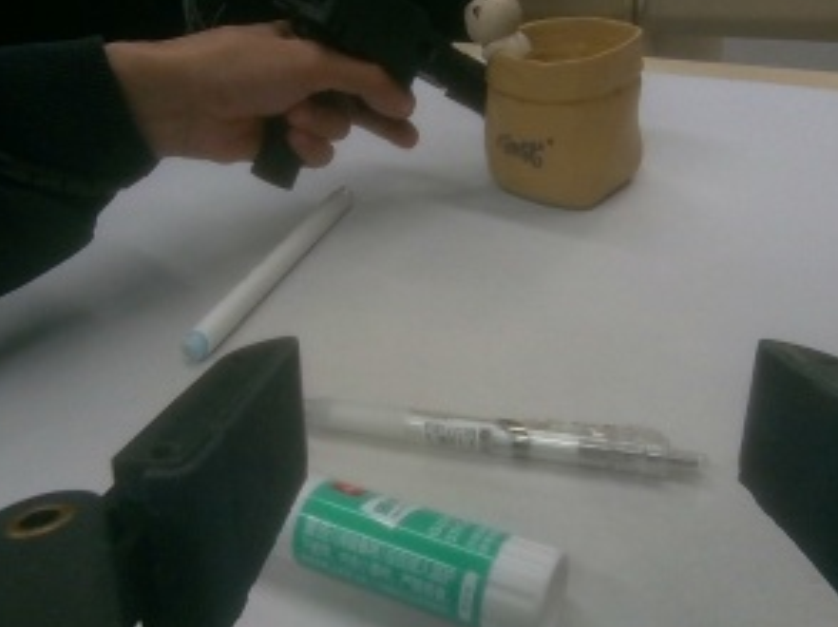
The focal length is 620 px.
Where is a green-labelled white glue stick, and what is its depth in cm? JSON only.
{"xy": [434, 560], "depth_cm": 15.2}
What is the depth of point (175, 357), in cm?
27.6
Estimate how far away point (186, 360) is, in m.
0.274
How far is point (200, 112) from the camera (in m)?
0.302
